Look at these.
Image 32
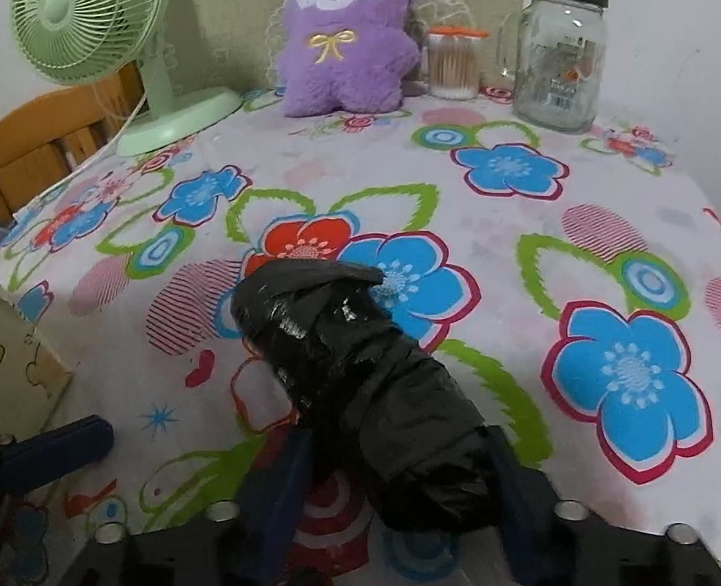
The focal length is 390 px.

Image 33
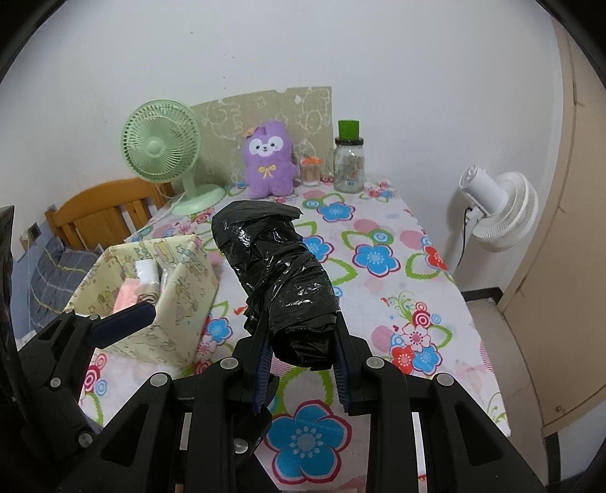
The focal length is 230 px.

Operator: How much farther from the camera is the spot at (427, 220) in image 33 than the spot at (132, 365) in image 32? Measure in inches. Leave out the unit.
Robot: 24.4
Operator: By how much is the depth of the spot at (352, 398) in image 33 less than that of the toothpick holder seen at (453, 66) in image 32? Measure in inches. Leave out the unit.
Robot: 11.1
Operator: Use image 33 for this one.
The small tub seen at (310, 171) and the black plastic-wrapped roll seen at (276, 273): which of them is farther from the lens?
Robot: small tub
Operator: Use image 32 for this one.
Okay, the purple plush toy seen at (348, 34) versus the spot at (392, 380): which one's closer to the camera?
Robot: spot at (392, 380)
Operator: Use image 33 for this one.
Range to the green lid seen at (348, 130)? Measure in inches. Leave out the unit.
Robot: 19.1
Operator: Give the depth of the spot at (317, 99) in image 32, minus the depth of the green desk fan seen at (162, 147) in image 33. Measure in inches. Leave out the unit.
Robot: -2.7
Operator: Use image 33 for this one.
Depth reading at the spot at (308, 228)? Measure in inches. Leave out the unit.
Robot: 18.2
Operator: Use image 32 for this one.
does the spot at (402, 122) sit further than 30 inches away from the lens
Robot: no
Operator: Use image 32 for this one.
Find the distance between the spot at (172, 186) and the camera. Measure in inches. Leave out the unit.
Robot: 11.5
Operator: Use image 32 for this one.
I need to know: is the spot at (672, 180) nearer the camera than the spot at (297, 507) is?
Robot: no
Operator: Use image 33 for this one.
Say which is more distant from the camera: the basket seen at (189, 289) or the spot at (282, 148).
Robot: spot at (282, 148)
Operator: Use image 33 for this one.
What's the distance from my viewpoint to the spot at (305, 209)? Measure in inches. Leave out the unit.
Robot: 20.8
